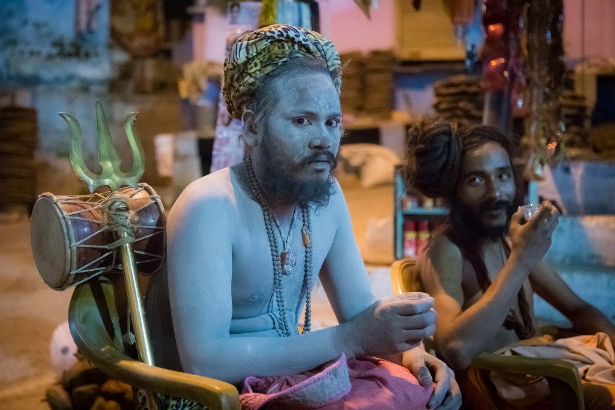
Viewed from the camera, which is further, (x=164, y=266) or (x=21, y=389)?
(x=21, y=389)

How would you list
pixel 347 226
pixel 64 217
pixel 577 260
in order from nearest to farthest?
pixel 64 217
pixel 347 226
pixel 577 260

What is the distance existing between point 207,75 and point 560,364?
918cm

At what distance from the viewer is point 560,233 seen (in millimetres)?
4922

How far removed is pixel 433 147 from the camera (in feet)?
8.95

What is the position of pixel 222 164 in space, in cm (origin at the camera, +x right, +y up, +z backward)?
(-51, 24, -380)

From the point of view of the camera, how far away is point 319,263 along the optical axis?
2.14 m

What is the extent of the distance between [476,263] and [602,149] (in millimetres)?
6237

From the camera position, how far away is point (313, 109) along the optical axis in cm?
191

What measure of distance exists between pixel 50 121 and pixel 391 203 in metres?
5.60

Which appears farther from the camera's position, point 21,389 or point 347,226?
point 21,389

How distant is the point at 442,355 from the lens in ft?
8.39

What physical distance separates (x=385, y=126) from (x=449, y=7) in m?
4.78

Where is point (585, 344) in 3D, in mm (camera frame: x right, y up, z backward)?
(1199, -601, -2748)

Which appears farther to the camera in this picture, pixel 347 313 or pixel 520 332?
pixel 520 332

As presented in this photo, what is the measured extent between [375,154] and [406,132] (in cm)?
79

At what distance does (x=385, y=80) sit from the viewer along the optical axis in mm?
10961

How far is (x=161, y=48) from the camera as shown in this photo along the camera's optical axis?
12.9 m

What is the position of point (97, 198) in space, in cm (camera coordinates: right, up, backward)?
(-68, 2, -207)

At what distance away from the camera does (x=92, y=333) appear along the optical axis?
6.64 feet

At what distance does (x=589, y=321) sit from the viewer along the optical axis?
2.88m

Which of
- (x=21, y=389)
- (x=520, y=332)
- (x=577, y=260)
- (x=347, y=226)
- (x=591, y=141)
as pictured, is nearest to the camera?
(x=347, y=226)

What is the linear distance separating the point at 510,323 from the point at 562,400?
0.44 meters
